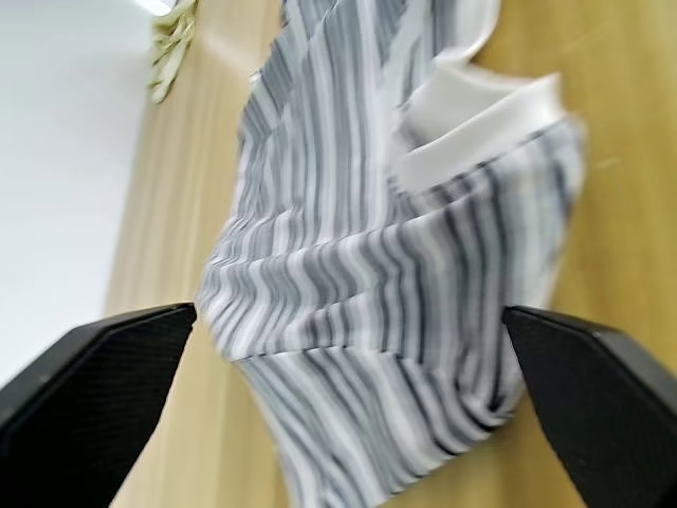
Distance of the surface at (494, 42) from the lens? Around 15.4cm
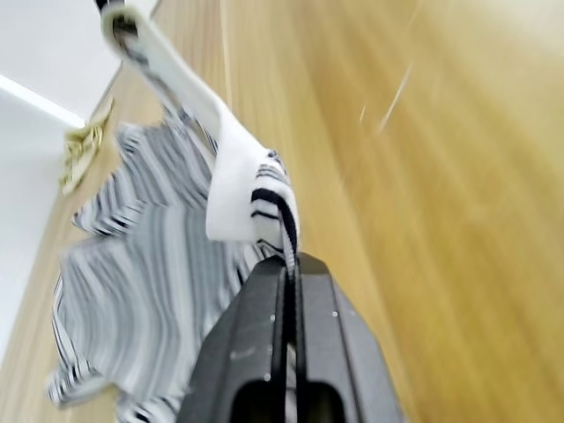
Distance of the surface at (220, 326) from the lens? Around 6.4cm
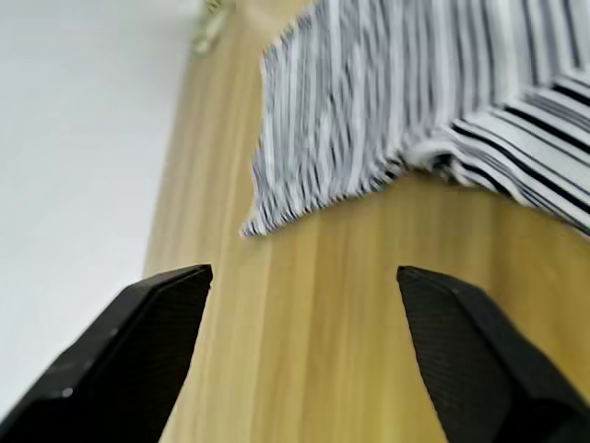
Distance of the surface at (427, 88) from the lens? Around 18.0cm
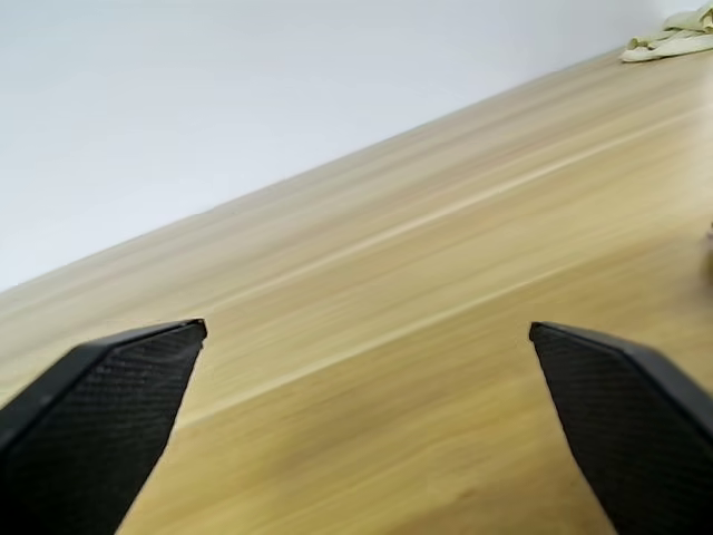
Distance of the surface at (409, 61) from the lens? Around 57.3cm
